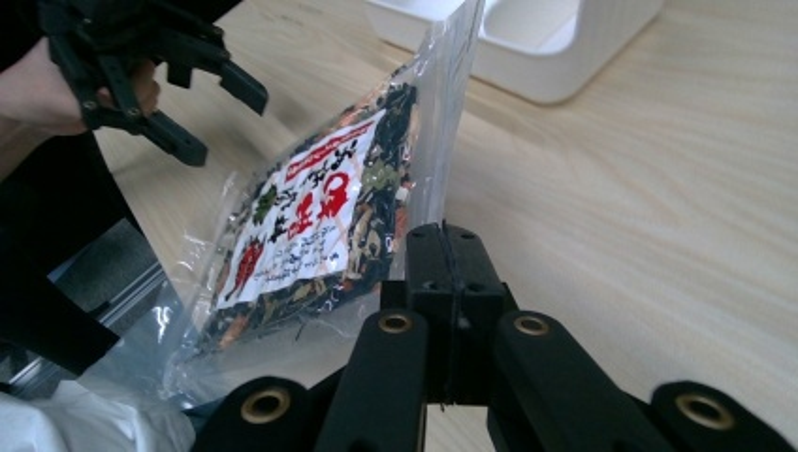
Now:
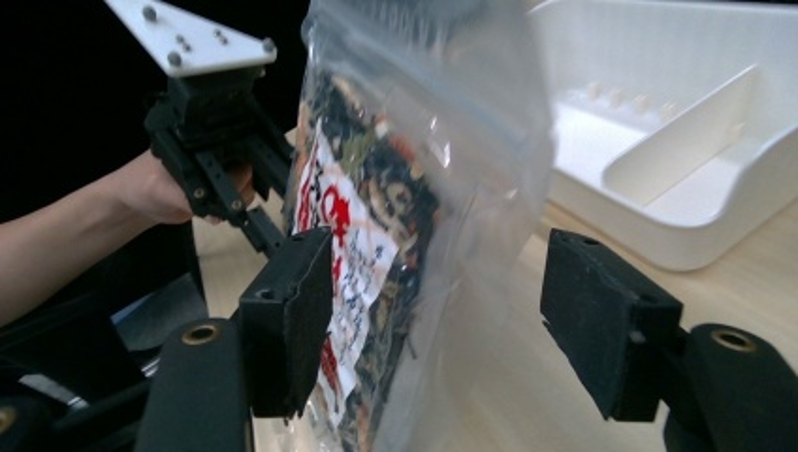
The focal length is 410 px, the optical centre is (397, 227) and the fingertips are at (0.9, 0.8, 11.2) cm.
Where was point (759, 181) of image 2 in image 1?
[602, 7]
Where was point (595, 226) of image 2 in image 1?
[486, 79]
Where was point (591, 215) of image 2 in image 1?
[482, 69]
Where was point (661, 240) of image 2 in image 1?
[533, 73]
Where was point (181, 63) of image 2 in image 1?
out of view
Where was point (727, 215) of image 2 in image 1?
[580, 39]
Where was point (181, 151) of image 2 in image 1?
[78, 57]
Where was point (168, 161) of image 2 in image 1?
[64, 68]
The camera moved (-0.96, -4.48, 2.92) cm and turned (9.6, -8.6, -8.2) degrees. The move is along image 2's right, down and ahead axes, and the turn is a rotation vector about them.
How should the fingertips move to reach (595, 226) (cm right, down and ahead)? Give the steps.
Same point in image 1: (486, 79)
Lens distortion: small
With the camera's turn undone = (486, 79) rotated by (-9.6, 8.6, 8.2) degrees = (563, 166)
Disparity in y = 166 - 226 = -60 px
Pixels from centre = 166 - 227 = -61 px
Depth = (focal length * move down - pixels from centre * move ahead) / disparity = (410 * (-4.48) - (-61) * 2.92) / (-60) = (-1836.8 - (-178.12)) / (-60) = -1658.68 / (-60) = 27.6 cm
Right of the camera = (x - centre x) * depth / focal length = (595 - 397) * 27.6 / 410 = 13.3 cm
Down from the camera = (y - centre y) * depth / focal length = (226 - 227) * 27.6 / 410 = -0.1 cm
From the fingertips = (right, down, depth) - fingertips = (13.3, -0.1, 27.6) - (0.9, 0.8, 11.2) = (12.4, -0.9, 16.4) cm
Between the fingers? no
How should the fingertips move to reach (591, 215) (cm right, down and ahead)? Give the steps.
Same point in image 1: (482, 69)
Lens distortion: small
With the camera's turn undone = (482, 69) rotated by (-9.6, 8.6, 8.2) degrees = (560, 156)
Disparity in y = 156 - 215 = -59 px
Pixels from centre = 156 - 227 = -71 px
Depth = (focal length * move down - pixels from centre * move ahead) / disparity = (410 * (-4.48) - (-71) * 2.92) / (-59) = (-1836.8 - (-207.32)) / (-59) = -1629.48 / (-59) = 27.6 cm
Right of the camera = (x - centre x) * depth / focal length = (591 - 397) * 27.6 / 410 = 13.1 cm
Down from the camera = (y - centre y) * depth / focal length = (215 - 227) * 27.6 / 410 = -0.8 cm
From the fingertips = (right, down, depth) - fingertips = (13.1, -0.8, 27.6) - (0.9, 0.8, 11.2) = (12.2, -1.6, 16.4) cm
Between the fingers? no
